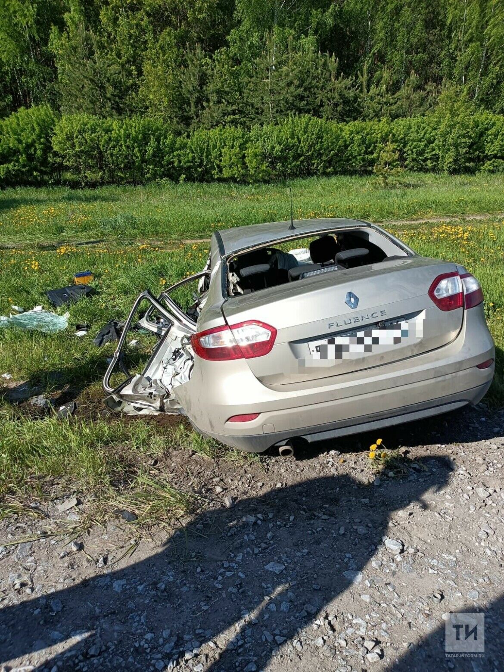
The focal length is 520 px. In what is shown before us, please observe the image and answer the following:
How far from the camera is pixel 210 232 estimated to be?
13172 millimetres

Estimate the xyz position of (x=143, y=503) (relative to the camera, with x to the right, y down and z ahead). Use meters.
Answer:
(-0.61, 0.95, 2.92)

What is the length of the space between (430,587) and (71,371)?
3.78m

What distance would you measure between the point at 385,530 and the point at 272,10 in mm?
50910

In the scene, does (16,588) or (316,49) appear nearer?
(16,588)

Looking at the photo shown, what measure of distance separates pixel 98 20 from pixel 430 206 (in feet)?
149

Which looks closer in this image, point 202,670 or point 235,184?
point 202,670

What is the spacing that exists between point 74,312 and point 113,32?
47.2m

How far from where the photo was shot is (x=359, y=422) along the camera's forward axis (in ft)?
9.29

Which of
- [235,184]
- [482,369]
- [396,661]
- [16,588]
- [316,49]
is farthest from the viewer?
[316,49]

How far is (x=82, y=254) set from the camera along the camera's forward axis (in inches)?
381

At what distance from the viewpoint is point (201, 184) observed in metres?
26.0

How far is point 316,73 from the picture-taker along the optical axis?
37531mm

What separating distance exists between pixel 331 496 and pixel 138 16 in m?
51.5

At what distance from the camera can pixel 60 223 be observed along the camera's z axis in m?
14.2

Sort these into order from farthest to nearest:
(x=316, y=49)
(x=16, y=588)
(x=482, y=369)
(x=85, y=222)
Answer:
(x=316, y=49)
(x=85, y=222)
(x=482, y=369)
(x=16, y=588)

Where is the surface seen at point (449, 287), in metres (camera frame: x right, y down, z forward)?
(1.12, -0.27, 2.92)

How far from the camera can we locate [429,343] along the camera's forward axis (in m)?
2.84

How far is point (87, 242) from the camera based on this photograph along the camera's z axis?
12.7 m

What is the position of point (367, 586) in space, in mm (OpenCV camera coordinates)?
(503, 1091, 2248)

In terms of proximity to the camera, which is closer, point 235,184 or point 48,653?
point 48,653

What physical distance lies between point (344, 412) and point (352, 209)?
13.7 metres

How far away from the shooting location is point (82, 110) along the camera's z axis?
1564 inches
